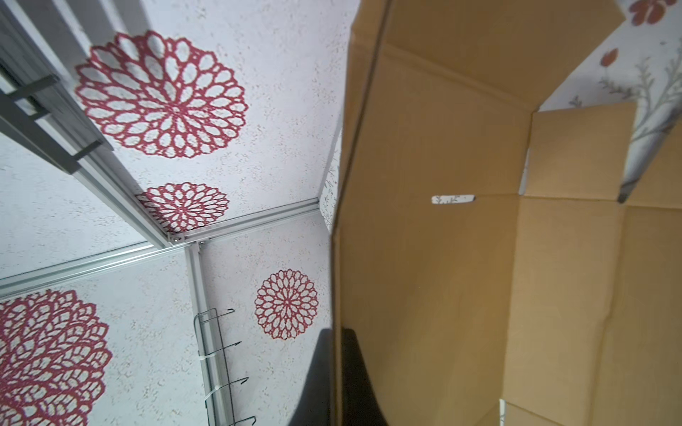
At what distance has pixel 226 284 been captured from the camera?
25.21 inches

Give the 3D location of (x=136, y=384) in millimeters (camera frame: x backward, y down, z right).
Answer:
(-513, 355, -435)

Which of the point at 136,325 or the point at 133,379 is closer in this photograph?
the point at 133,379

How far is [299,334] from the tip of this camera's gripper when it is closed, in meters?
0.606

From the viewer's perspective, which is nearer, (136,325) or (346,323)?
(346,323)

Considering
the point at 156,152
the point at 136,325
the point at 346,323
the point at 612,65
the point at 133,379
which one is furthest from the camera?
the point at 136,325

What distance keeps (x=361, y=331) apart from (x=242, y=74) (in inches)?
15.06

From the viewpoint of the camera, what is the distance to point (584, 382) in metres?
0.159

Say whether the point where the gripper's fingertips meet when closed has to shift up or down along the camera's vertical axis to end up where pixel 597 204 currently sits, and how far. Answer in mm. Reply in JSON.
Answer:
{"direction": "up", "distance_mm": 53}

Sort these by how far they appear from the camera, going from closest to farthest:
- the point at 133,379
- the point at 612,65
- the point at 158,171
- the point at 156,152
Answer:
the point at 612,65
the point at 156,152
the point at 158,171
the point at 133,379

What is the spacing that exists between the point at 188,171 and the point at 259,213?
26.0 cm

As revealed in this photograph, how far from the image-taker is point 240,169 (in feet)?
1.742

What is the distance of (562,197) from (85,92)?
1.666 feet

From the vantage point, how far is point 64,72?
277mm

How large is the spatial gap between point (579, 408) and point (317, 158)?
549 millimetres

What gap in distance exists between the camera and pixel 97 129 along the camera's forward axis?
34.2 centimetres

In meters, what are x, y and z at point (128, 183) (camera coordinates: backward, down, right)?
(-0.436, -0.043, -0.385)

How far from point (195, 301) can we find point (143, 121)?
0.406 m

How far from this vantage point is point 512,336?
0.191 metres

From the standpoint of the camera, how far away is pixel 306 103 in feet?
1.481

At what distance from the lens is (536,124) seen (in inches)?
6.68

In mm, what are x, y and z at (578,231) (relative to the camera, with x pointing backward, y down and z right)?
(-155, 14, 157)

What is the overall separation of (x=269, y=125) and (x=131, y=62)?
207 mm

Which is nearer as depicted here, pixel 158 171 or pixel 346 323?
pixel 346 323

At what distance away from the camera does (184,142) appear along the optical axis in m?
0.419

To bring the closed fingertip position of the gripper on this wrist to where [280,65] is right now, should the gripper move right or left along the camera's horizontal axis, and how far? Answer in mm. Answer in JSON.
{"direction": "left", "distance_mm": 92}

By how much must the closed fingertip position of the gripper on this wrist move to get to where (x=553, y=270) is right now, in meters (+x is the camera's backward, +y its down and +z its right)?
(-0.072, -0.010, 0.151)
